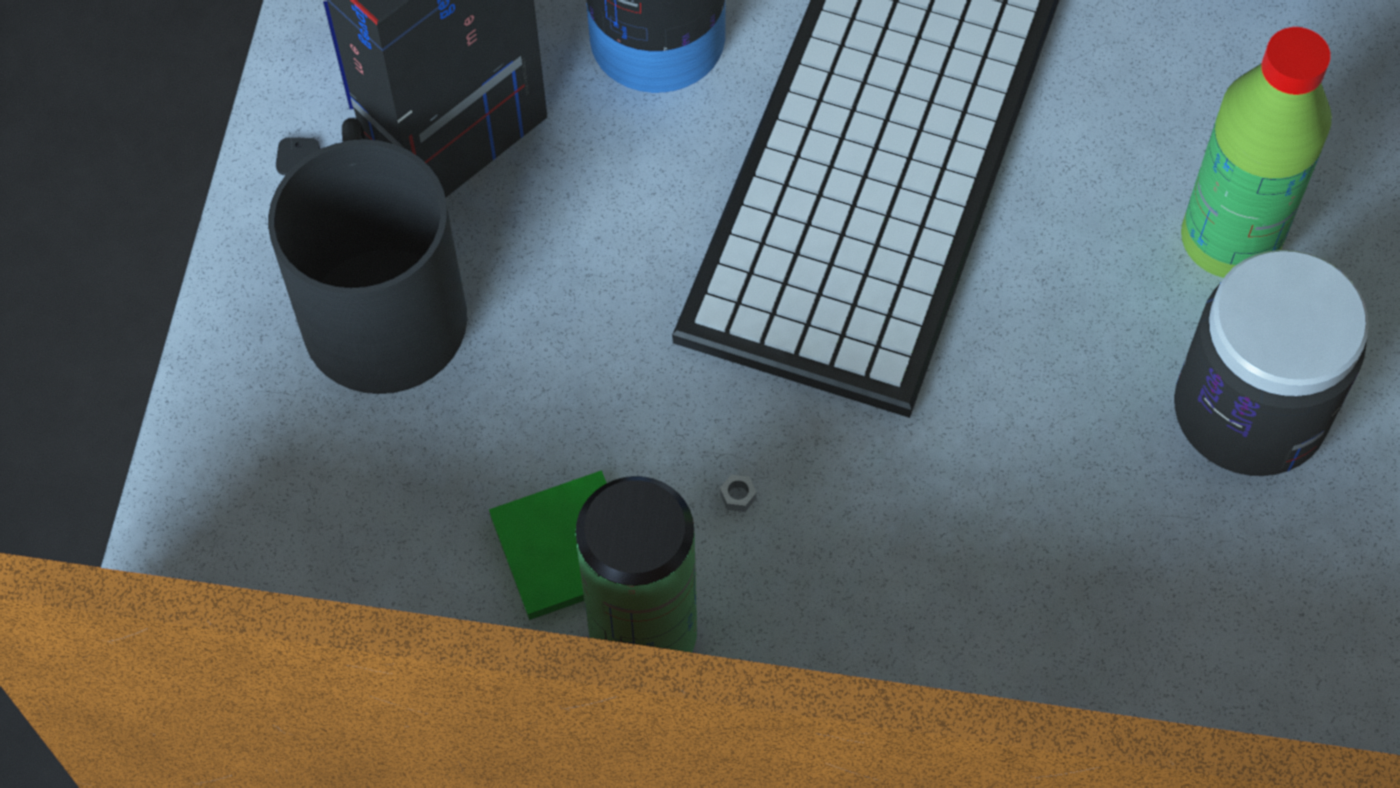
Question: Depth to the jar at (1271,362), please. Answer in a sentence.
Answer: The range from the camera to the jar at (1271,362) is 1.157 meters.

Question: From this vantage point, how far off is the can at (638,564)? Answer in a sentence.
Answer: The estimated depth of the can at (638,564) from the camera is 1.081 meters.

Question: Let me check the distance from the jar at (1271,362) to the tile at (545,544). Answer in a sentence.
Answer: The distance separating the jar at (1271,362) and the tile at (545,544) is roughly 0.364 meters.

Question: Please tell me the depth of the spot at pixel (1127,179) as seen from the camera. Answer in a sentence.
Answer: The distance between the lens and the spot at pixel (1127,179) is 1.324 meters.

